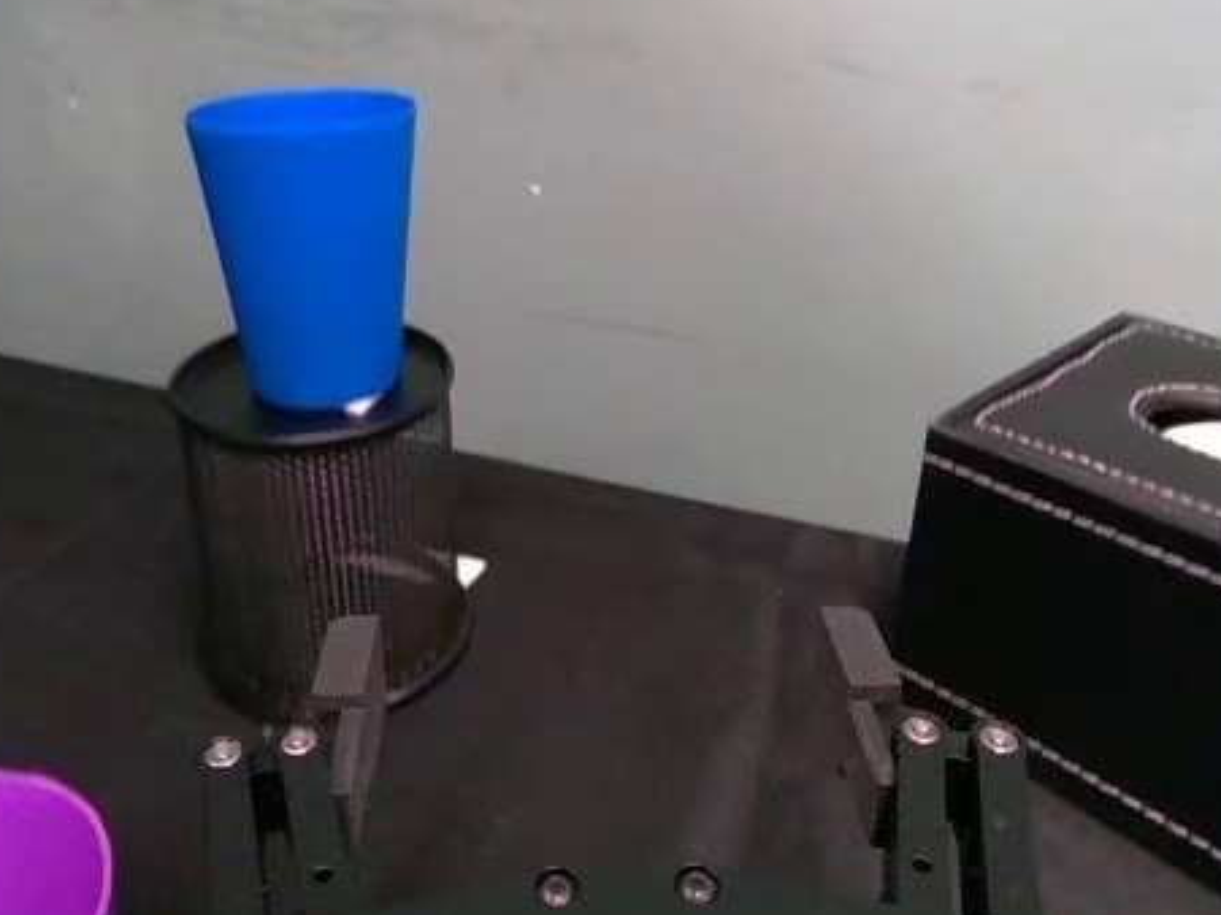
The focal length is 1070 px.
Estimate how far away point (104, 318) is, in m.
0.95
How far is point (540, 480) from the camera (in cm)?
45.2
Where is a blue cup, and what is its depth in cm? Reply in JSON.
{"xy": [301, 169], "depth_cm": 27.0}
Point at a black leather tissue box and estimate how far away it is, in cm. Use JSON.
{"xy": [1162, 607], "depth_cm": 25.7}
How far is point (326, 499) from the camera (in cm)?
29.3
